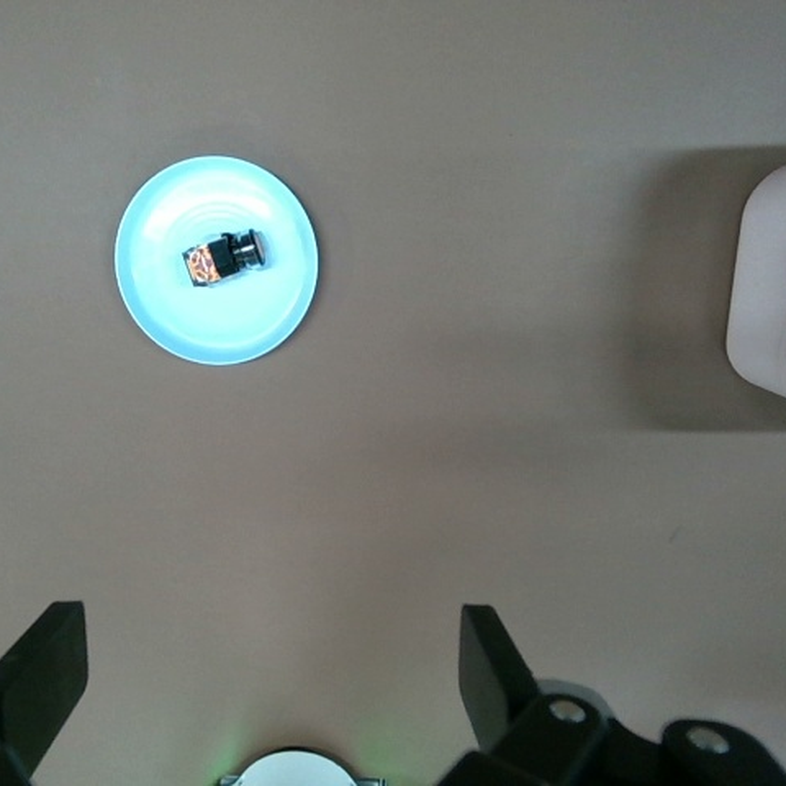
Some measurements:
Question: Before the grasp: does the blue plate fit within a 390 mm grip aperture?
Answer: yes

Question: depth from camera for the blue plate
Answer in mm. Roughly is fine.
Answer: 597 mm

